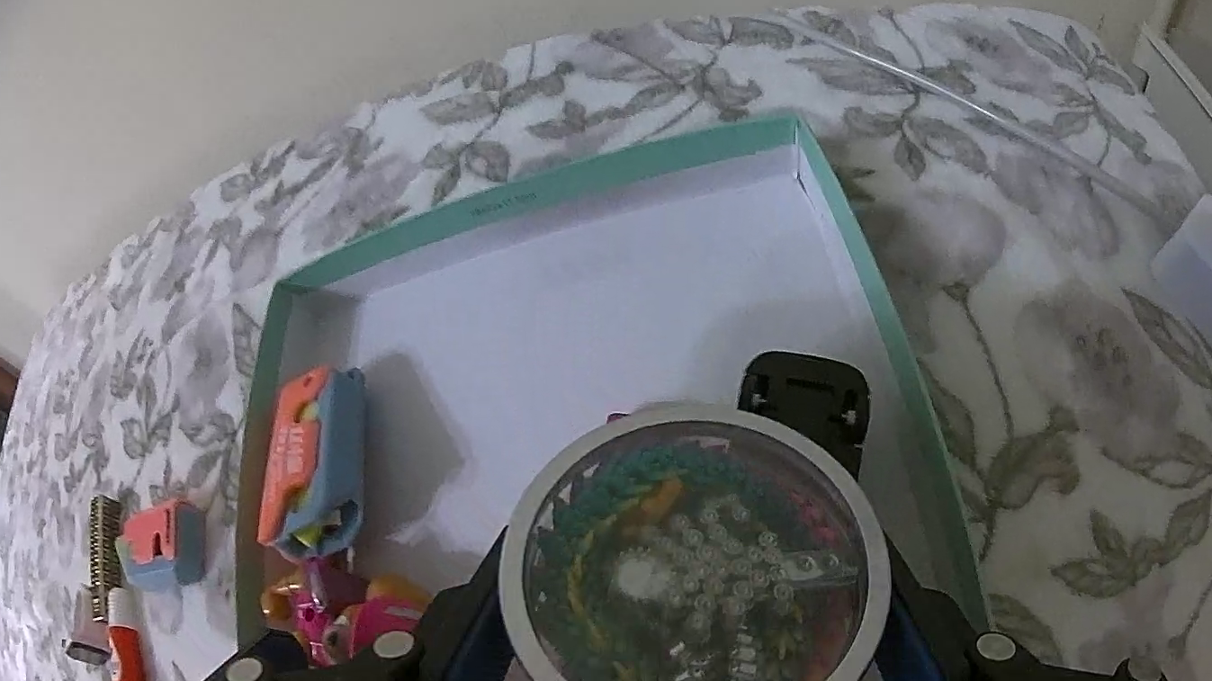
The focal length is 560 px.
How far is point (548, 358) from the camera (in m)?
0.19
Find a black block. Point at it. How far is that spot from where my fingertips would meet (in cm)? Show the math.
Where the fingertips would meet: pixel (692, 540), depth ≈ 12.9 cm
Black block: pixel (804, 403), depth ≈ 14.1 cm
Forward = object depth - fingertip depth = 14.1 - 12.9 = 1.2 cm
Right of the fingertips ≈ 2.9 cm
Down from the fingertips ≈ -3.2 cm
Total distance = √(forward² + right² + down²) = √(1.2² + 2.9² + (-3.2)²) = 4.5 cm
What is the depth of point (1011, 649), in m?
0.07
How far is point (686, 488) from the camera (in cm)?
10.5
